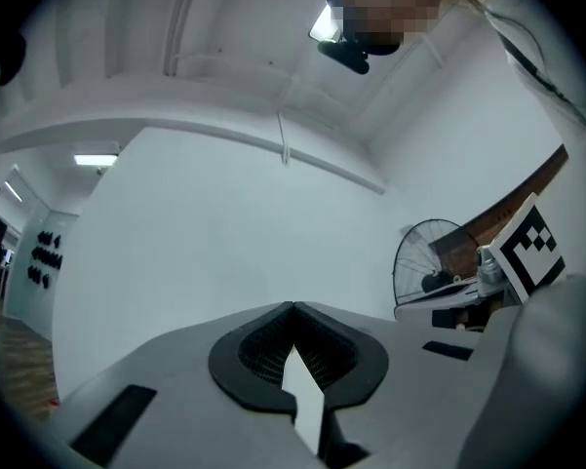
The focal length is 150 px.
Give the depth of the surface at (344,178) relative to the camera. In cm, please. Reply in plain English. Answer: The surface at (344,178) sits 131.0 centimeters from the camera.
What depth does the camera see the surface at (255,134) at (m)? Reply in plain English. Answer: The surface at (255,134) lies at roughly 0.926 meters from the camera.
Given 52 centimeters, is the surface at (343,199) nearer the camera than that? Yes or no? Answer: no
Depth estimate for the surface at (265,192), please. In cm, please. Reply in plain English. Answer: The surface at (265,192) lies at roughly 78.8 centimeters from the camera.
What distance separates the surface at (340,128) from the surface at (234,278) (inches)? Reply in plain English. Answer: The estimated distance from the surface at (234,278) to the surface at (340,128) is 91.7 inches.
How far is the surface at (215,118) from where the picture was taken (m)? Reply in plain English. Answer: The surface at (215,118) has a depth from the camera of 0.842 meters.
